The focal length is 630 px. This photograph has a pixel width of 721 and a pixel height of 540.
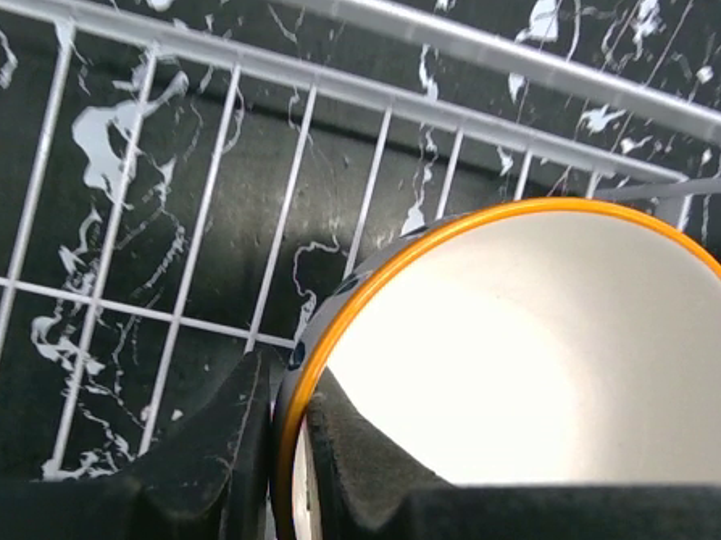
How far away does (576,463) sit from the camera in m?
0.17

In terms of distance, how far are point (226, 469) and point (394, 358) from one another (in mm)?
77

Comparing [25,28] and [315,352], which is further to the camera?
[25,28]

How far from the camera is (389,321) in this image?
149mm

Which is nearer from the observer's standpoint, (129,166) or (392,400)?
(392,400)

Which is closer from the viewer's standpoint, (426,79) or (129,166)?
(129,166)

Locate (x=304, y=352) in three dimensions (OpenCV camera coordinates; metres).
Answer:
(-0.011, 0.016, 0.120)

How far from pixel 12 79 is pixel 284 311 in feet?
0.45

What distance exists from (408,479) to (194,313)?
18.3cm

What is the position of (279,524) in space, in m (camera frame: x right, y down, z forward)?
(-0.015, 0.047, 0.113)

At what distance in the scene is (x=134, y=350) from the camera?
9.50 inches

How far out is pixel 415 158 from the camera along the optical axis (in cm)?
26.6

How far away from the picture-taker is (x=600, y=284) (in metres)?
0.15

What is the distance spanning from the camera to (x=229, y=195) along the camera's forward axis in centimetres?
24.8

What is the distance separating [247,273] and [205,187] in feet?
0.12

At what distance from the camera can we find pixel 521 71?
6.71 inches

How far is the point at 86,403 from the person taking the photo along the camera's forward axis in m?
0.24

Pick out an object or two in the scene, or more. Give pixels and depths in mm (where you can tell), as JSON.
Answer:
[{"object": "corner wires", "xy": [229, 62]}, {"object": "cream bowl", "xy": [552, 352], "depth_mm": 162}]
